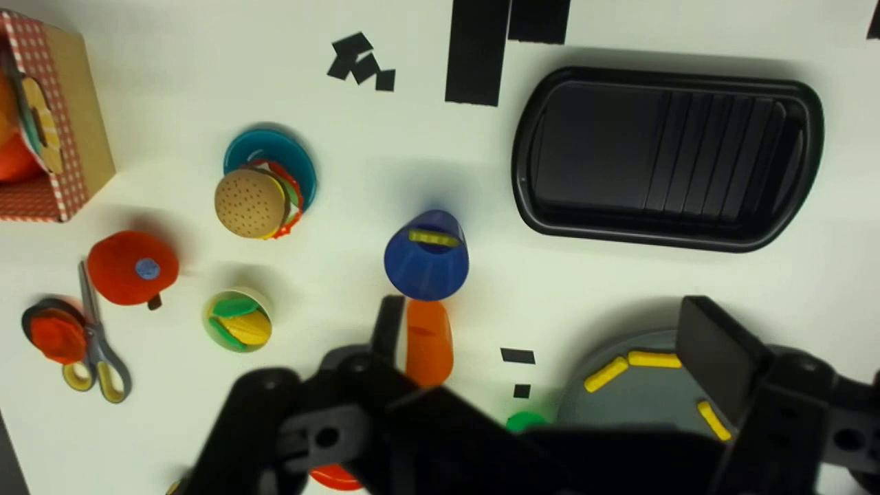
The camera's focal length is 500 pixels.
Query: If you measured the tray with a tape, what would you get along its longest side? [centimeters]
Result: 26.0
Query: I'd like the distance from the camera to the tan basket. [centimeters]
Result: 49.6
Query: I'm wondering whether the tray is less wide than 8 centimeters. Write 1 for yes and 0 for no.
Result: 0
Query: When you look at this picture and think about how far things are from the camera, which would you say is nearer, the grey plate or the tray?
Result: tray
